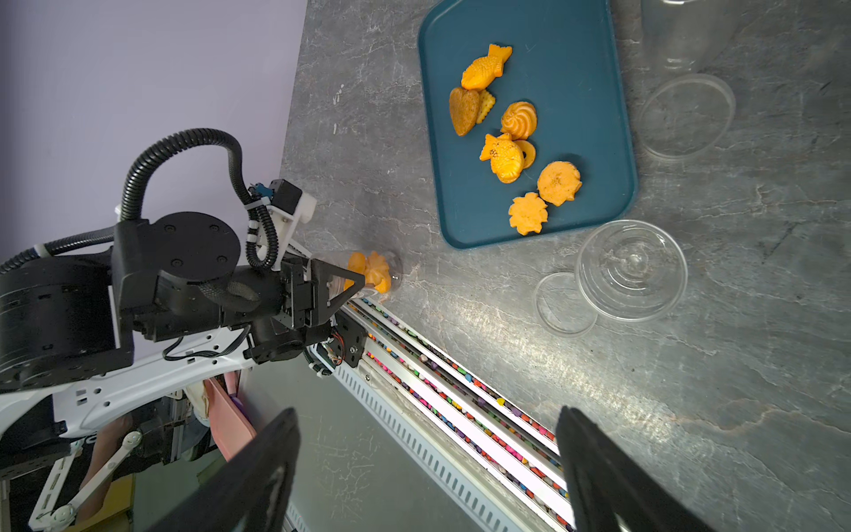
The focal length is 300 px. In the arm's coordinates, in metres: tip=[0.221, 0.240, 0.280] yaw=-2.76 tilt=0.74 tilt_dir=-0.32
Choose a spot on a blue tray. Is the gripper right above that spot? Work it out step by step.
Blue tray: pixel (563, 71)
Spot straight below the gripper: (575, 308)
Gap right in the image ≈ -0.013 m
Gap up in the image ≈ 0.235 m
Image right, in the arm's axes = (cos(yaw), sin(yaw)) = (cos(-2.76), sin(-2.76)) = (-0.928, -0.372)
Image up, in the arm's axes = (-sin(yaw), cos(yaw)) = (0.372, -0.928)
Move = gap right × image right + gap up × image up = -0.013 × (-0.928, -0.372) + 0.235 × (0.372, -0.928) = (0.099, -0.213) m
Goal = tip + move = (0.221, 0.240) + (0.099, -0.213) = (0.320, 0.027) m
Length of the move = √(0.099² + (-0.213)²) = 0.235 m
Lined up (within 0.02 m)? 0.235 ≥ 0.02, so no
